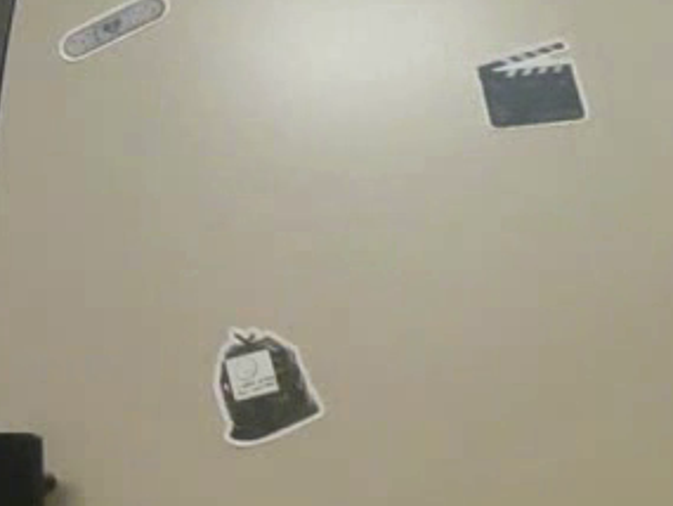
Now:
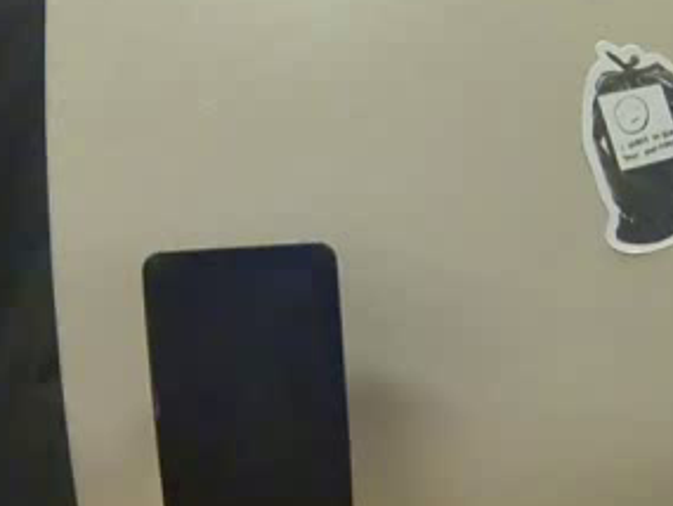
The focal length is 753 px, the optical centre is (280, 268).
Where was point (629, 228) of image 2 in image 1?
[238, 431]
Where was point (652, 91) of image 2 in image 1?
[262, 354]
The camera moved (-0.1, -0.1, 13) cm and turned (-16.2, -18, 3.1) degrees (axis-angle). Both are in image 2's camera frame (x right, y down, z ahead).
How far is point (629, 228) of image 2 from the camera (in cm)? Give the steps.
Same point in image 1: (238, 431)
Lens distortion: too large to triangulate
Depth by eye: about 14.8 cm
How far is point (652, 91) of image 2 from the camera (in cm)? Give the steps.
Same point in image 1: (262, 354)
Lens distortion: too large to triangulate
Depth by eye: about 14.6 cm
